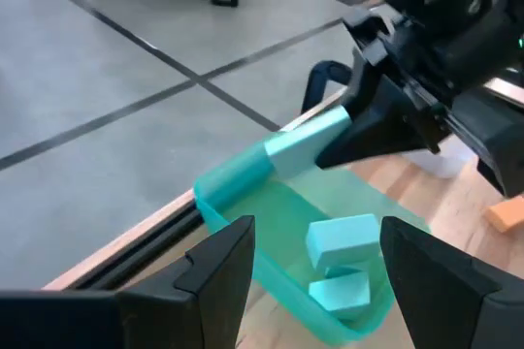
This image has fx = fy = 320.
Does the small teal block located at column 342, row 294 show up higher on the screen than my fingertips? No.
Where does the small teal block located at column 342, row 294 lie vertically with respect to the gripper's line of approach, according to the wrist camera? About 0.13m down.
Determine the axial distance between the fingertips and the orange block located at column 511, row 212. 0.24m along the approach axis.
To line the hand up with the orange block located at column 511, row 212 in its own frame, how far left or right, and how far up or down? To line the gripper up with the orange block located at column 511, row 212 in its own frame, it should move 0.25m to the right and 0.11m down.
